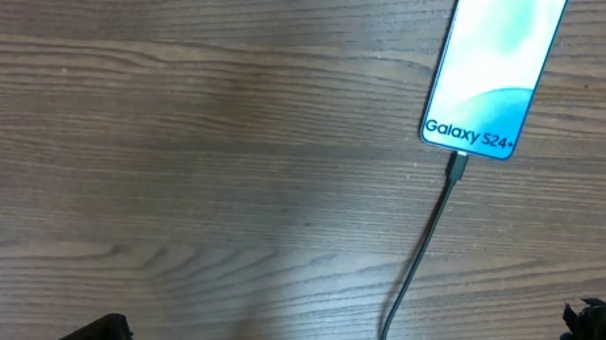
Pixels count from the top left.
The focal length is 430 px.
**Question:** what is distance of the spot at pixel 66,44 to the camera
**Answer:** 327mm

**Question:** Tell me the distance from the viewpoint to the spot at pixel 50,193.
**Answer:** 360mm

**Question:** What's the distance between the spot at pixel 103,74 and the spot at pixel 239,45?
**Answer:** 104mm

